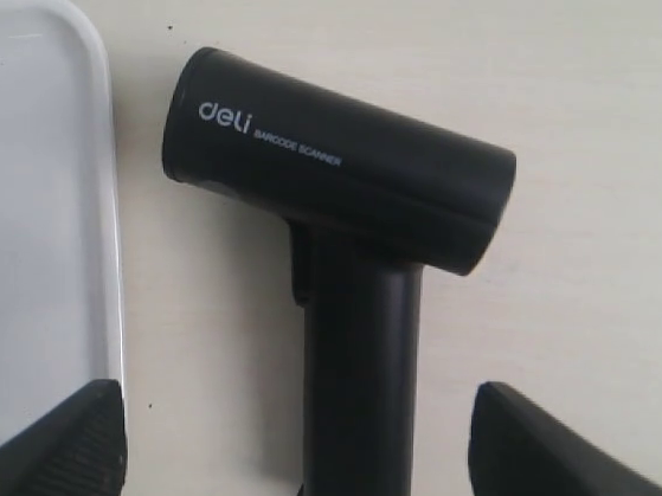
how far up or down should you move the gripper, in its own frame, to line up on the black barcode scanner? Roughly is fine.
up 4 centimetres

How far left or right of the fingertips is the black barcode scanner? Roughly is fine.
right 2 centimetres

How far away from the viewer does the black barcode scanner sit? Roughly is fine.
16 centimetres

